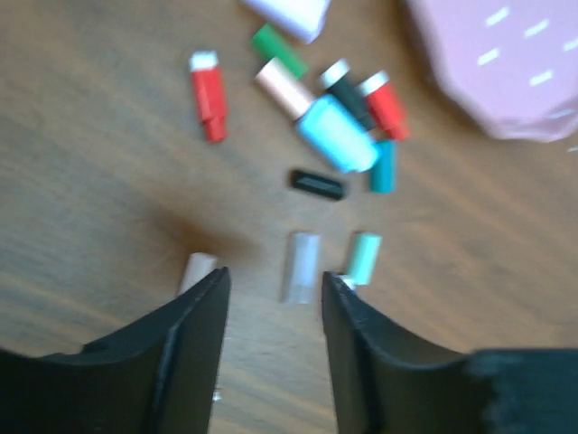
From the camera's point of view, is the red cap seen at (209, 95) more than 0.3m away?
No

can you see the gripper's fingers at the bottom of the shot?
yes, two dark ones

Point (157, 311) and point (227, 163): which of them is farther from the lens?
Of the pair point (157, 311) and point (227, 163), the one farther out is point (227, 163).

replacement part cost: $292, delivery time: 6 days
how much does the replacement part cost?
$292

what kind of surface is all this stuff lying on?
a brown wood-look surface

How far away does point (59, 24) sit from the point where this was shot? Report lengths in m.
From the look of it, point (59, 24) is 0.152m from the camera.

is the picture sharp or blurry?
a bit blurry

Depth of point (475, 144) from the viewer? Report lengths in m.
The distance from the camera to point (475, 144) is 0.240m.

